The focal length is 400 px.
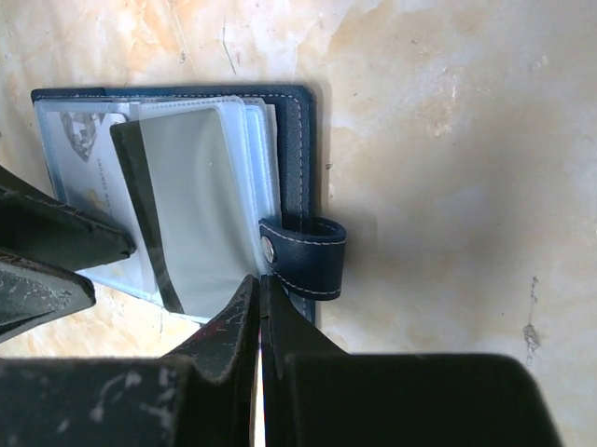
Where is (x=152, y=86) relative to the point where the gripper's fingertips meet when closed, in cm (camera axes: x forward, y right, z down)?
(0.9, -4.5, -7.6)

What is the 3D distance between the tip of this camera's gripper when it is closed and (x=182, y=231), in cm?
4.0

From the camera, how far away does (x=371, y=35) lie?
0.111 meters

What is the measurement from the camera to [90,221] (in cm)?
17.6

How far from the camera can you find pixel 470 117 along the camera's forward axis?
105 millimetres

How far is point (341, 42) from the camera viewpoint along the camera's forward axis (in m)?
0.115

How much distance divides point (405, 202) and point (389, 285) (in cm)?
2.9

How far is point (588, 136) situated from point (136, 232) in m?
0.163

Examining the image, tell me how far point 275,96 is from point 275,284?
59 mm

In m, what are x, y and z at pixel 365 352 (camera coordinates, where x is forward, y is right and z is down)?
(0.146, 0.024, 0.046)

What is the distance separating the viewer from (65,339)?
0.275 meters

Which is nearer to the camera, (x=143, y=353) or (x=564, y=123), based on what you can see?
(x=564, y=123)

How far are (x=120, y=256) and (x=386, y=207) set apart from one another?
12.5 cm

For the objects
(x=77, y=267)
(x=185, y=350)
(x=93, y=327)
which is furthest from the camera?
(x=93, y=327)

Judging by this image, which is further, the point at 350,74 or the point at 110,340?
the point at 110,340

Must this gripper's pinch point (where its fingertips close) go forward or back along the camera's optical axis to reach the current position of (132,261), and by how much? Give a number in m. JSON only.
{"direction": "forward", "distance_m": 0.040}

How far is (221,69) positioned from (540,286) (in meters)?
0.118

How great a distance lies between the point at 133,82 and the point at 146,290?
96 millimetres

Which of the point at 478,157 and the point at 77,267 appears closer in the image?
the point at 478,157

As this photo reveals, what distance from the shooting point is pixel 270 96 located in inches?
4.98

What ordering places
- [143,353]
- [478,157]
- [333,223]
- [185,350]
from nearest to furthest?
[185,350]
[478,157]
[333,223]
[143,353]

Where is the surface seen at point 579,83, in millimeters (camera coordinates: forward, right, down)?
(93, 62, -31)

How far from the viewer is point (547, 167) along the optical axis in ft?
0.330

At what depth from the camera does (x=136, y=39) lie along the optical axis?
0.154 meters

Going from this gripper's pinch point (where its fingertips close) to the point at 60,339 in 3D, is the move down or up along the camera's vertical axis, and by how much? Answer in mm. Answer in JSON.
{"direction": "down", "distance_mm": 63}

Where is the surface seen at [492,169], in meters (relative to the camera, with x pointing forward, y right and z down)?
(0.107, 0.050, -0.014)

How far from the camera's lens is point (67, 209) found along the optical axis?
0.176 metres
